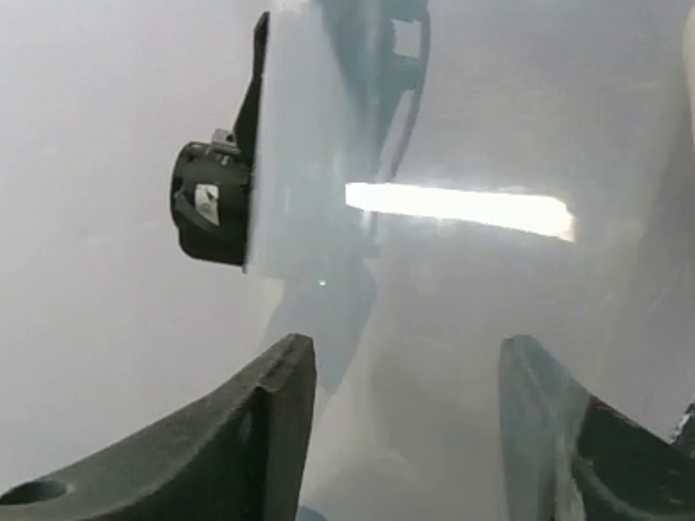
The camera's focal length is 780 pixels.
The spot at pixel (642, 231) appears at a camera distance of 87.5 cm.
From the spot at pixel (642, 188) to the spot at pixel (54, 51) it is 69.1 cm.
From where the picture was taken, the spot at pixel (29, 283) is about 96.4 cm away.
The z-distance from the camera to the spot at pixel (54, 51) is 92.2 cm.
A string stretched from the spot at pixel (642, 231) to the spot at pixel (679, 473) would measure 86.0 cm.
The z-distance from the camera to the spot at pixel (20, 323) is 97.3 cm.
